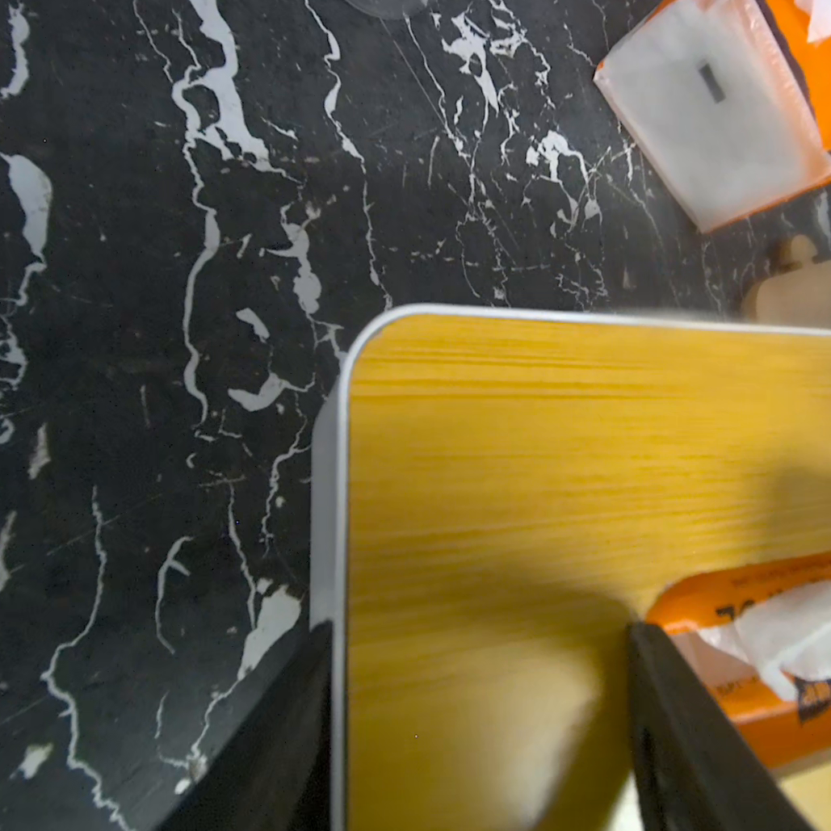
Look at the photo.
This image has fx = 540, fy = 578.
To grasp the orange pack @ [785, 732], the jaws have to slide right.
